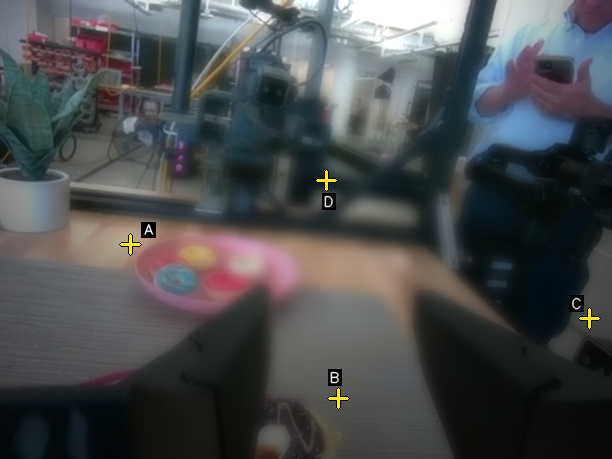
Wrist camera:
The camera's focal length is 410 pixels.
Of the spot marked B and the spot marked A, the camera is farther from the spot marked A.
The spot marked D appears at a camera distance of 855 mm.
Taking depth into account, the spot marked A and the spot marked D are 406 mm apart.
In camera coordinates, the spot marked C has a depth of 2188 mm.
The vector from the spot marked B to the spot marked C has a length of 2379 mm.
